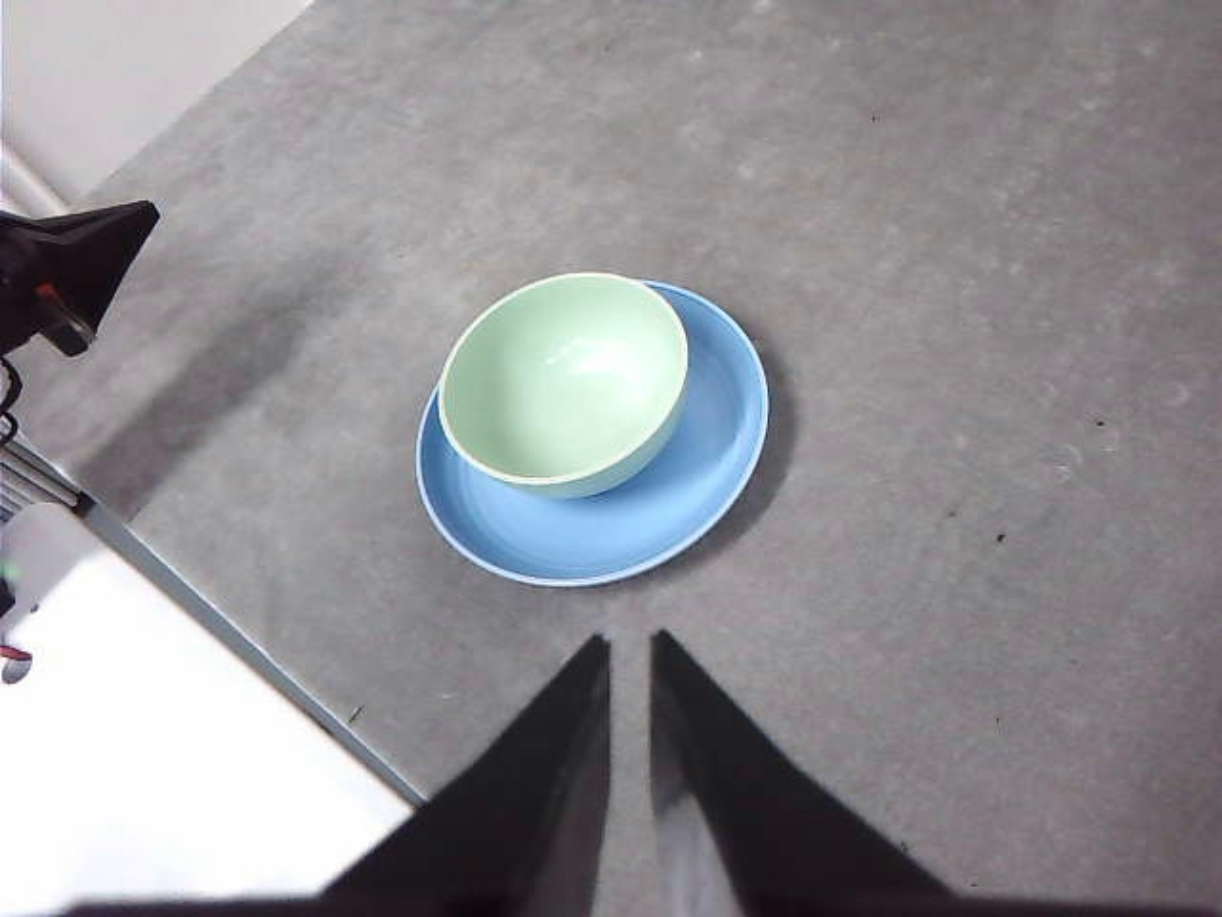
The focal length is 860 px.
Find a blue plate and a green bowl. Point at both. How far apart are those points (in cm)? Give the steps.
Blue plate: pixel (537, 539), depth ~ 45.5 cm
Green bowl: pixel (562, 383), depth ~ 49.6 cm
Difference across the image ~ 8.7 cm
Depth difference = 49.6 - 45.5 = 4.1 cm
Total distance = sqrt(difference across the image**2 + depth difference**2) = sqrt(8.7**2 + 4.1**2) = 9.6 cm
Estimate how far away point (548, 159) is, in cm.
61.9
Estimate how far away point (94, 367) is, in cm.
61.6
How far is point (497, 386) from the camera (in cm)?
48.7
